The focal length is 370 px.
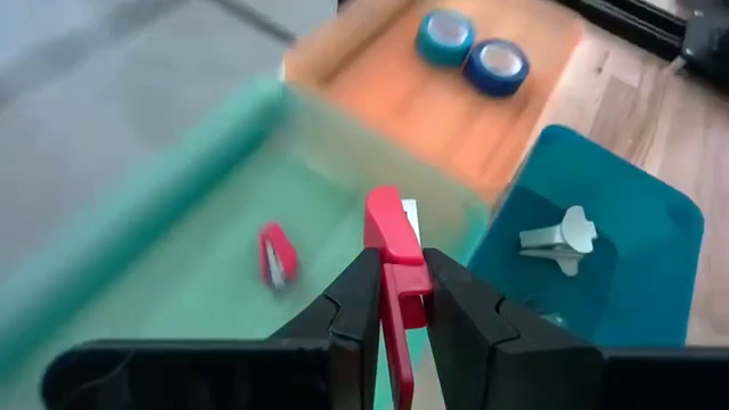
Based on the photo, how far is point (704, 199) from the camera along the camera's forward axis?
14.30 inches

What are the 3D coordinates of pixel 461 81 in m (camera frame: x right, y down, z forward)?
(0.100, -0.134, 0.388)

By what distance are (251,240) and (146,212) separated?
0.226ft

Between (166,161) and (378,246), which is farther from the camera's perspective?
(166,161)

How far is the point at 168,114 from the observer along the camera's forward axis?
4.200 ft

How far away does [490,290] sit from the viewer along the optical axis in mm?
78

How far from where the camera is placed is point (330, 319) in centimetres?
6.6

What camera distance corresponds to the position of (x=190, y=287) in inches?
9.55

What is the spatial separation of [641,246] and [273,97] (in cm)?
31.4

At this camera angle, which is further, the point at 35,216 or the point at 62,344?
the point at 35,216

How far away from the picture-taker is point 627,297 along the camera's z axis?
0.903 feet

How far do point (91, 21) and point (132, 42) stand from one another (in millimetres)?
204

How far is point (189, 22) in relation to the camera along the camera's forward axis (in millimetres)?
1523

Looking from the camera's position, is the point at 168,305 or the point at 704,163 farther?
the point at 704,163

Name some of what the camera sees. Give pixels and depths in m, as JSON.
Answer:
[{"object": "pale staple remover", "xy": [557, 237], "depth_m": 0.272}, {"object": "green tray", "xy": [181, 273], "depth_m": 0.246}, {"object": "small red stapler", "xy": [391, 256], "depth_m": 0.096}]

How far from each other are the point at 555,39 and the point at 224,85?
1.243 meters

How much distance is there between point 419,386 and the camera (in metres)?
0.237

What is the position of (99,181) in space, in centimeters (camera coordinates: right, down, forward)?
(-81.2, -8.2, 111.0)
